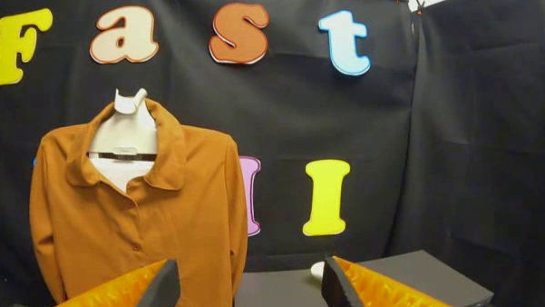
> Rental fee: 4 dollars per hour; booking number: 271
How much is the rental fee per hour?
The rental fee is 4 dollars per hour.
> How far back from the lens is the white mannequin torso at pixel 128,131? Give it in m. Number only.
0.487
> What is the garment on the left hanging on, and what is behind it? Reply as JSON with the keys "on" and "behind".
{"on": "white mannequin torso", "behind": "black cloth backdrop"}
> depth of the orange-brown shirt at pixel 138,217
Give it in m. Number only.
0.477
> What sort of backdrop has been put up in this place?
It is a black cloth backdrop decorated with big colourful letters.
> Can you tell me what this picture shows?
A gripper's two orange-tipped fingers reach into view in front of an orange-brown collared shirt on a white form, with colourful letters on a black backdrop behind.
